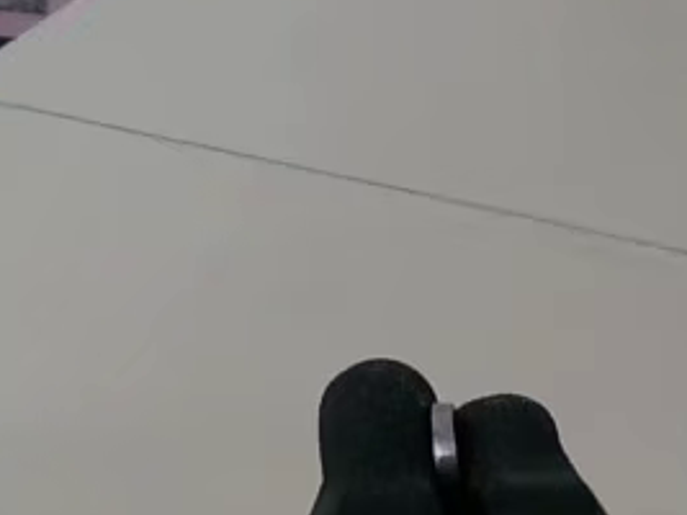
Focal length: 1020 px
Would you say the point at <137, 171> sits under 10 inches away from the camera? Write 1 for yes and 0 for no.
0

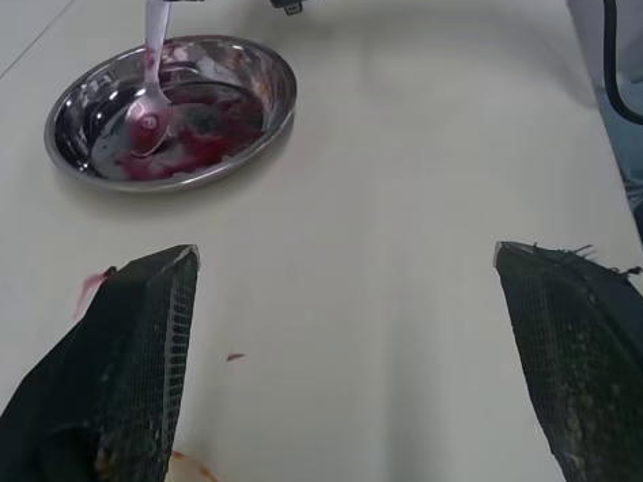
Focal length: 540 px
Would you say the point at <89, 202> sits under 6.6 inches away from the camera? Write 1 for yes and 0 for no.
0

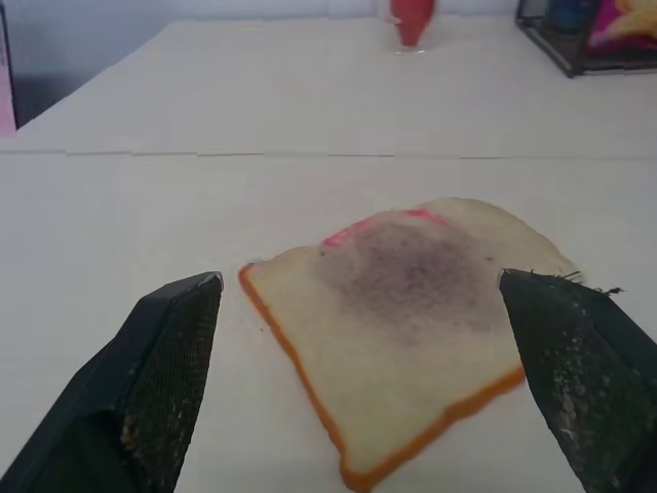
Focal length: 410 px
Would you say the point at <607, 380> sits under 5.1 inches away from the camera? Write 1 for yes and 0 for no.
1

